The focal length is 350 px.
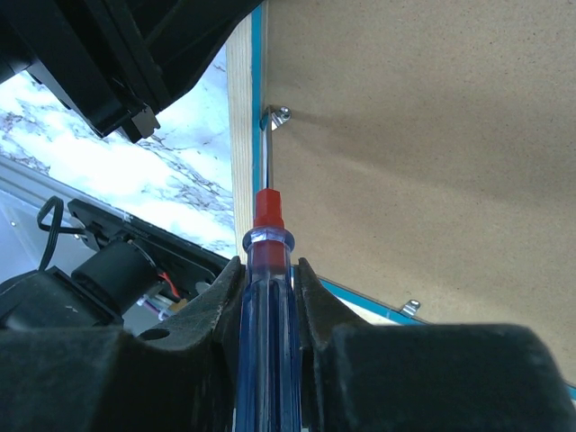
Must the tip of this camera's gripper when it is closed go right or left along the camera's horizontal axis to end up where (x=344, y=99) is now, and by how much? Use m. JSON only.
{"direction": "right", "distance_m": 0.031}

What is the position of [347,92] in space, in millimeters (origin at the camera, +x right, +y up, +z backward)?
(27, 60, -166)

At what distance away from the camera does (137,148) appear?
282 millimetres

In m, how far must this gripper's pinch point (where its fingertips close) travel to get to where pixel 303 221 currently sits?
0.084

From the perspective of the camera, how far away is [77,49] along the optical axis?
8.5 centimetres

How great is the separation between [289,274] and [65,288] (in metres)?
0.251

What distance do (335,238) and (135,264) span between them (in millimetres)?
216

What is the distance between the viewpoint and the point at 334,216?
215 millimetres

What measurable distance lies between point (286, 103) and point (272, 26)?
0.120ft

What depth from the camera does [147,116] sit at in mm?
105

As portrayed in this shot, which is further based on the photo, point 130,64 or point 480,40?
point 480,40

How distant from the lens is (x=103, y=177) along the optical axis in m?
0.332

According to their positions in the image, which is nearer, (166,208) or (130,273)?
(166,208)

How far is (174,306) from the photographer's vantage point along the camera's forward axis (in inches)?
16.51

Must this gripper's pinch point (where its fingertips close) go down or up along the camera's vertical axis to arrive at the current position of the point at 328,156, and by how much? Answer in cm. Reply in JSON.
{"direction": "up", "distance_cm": 5.3}

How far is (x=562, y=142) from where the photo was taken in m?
0.137

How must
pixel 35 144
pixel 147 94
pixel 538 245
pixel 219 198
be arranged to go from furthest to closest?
1. pixel 35 144
2. pixel 219 198
3. pixel 538 245
4. pixel 147 94

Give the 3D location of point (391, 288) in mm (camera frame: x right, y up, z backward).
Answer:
(65, -45, -227)

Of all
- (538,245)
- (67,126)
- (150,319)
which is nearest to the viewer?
(538,245)

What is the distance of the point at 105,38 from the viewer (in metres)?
0.092

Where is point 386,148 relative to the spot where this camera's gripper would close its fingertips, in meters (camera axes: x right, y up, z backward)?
(0.053, 0.054, -0.024)

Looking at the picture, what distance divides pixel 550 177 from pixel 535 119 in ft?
0.089

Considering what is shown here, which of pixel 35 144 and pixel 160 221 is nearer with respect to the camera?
pixel 160 221

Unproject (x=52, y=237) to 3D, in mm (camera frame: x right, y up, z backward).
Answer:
(-222, -17, -325)

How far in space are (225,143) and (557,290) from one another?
0.206 metres

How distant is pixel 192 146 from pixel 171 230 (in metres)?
0.109

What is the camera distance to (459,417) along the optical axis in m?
0.028
